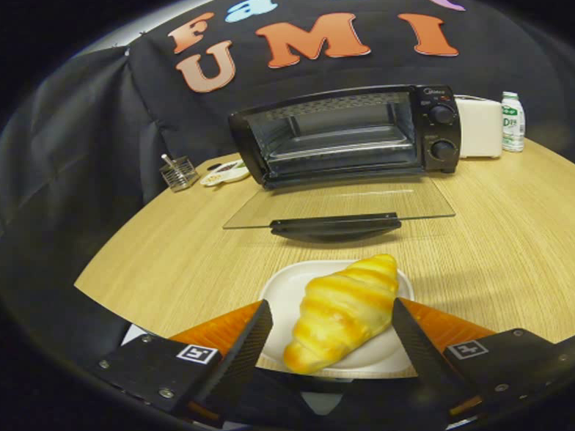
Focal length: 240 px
[request] Find out if the white plate at (x=287, y=294) is farther than 50 cm from the camera
[reply] No.
[request] Now determine: the point at (x=429, y=367) or the croissant at (x=339, y=312), which is farther from the camera? Tell me briefly.
[reply] I think the croissant at (x=339, y=312).
[request] Tell which is farther away: the oven door at (x=338, y=206) or the wooden table at (x=514, y=242). Tell me briefly.
[reply] Looks like the oven door.
[request] Is the point at (x=453, y=149) further away from the camera than the point at (x=332, y=305)?
[reply] Yes.
[request] Which is the more faraway one, the point at (x=166, y=322) or the point at (x=265, y=99)? Tell me briefly.
[reply] It's the point at (x=265, y=99).
[request] The point at (x=286, y=148) — depth? Tell me briefly.
[reply] Close to 44.7 cm.
[request] In this picture, how far from the camera is the point at (x=452, y=134)? Tell me briefly.
[reply] Maybe 26.2 cm.
